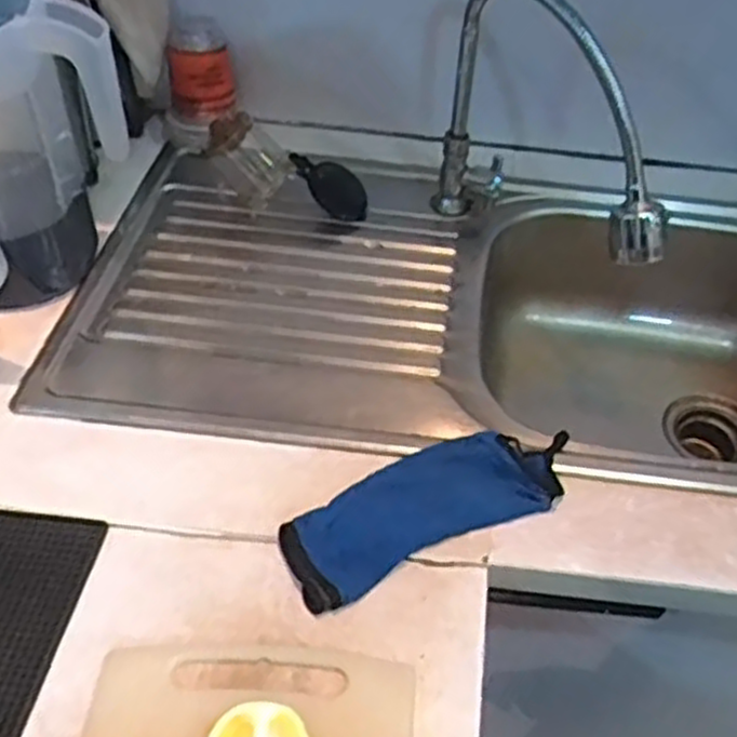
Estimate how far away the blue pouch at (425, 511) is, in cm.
66.0
